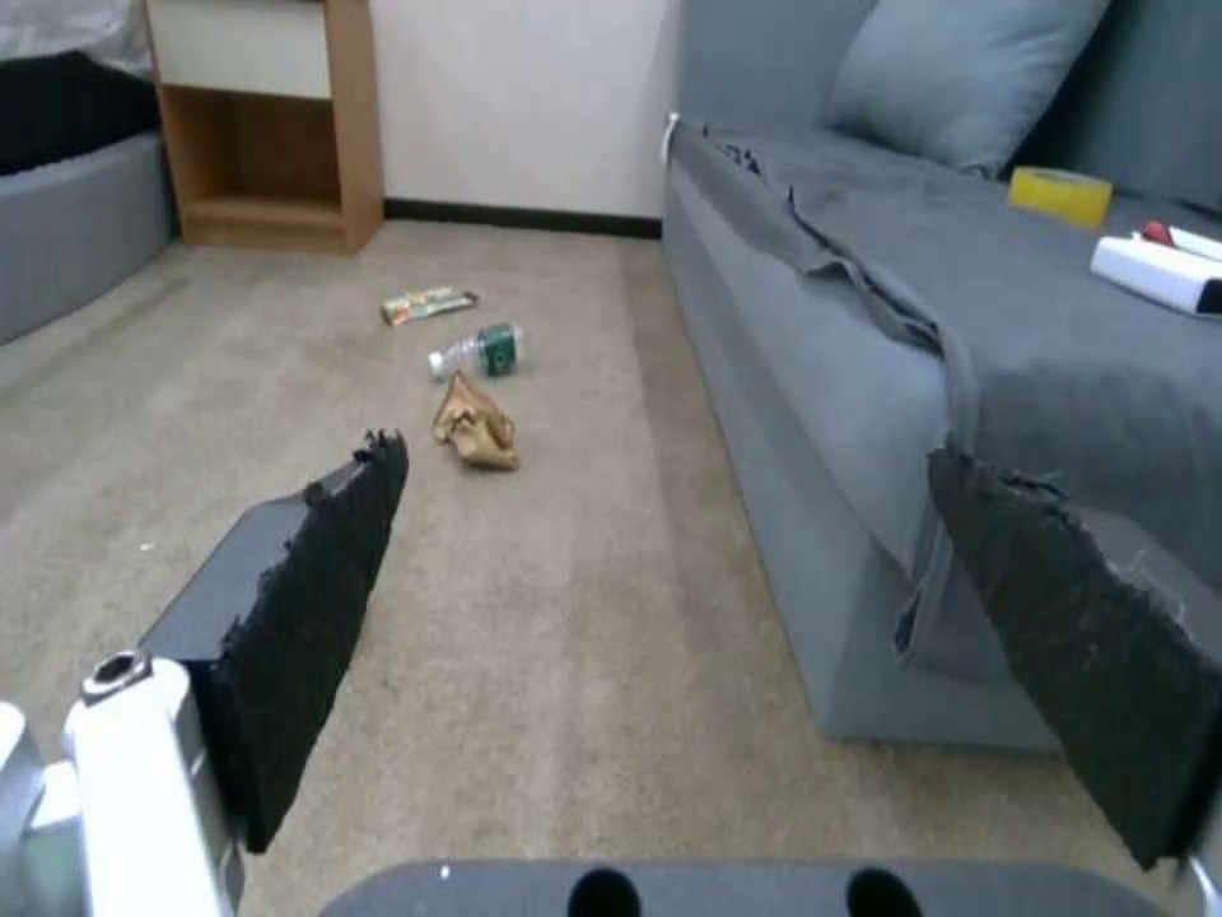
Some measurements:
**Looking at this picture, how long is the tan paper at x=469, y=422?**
0.156 m

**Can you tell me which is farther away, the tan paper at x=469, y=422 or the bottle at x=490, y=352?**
the bottle

